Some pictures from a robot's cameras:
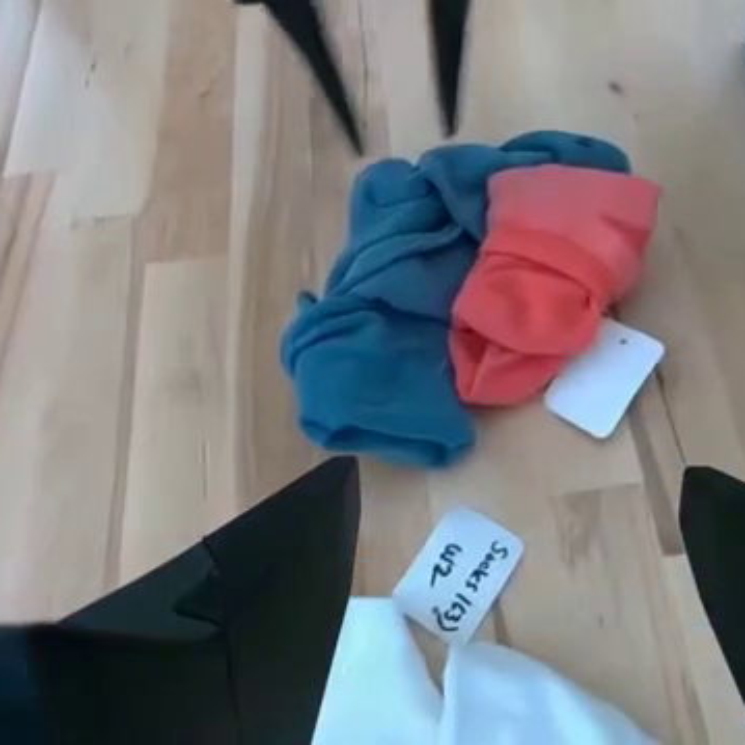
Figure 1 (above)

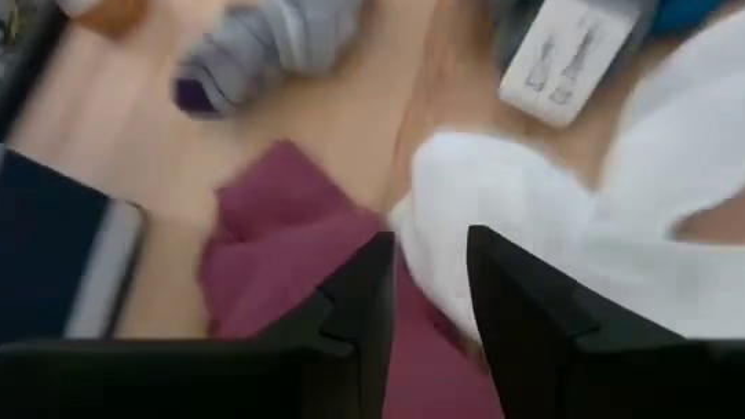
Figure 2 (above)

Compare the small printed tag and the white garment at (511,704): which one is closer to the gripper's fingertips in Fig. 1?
The white garment

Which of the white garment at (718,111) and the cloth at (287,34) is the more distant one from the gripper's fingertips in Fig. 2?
The cloth

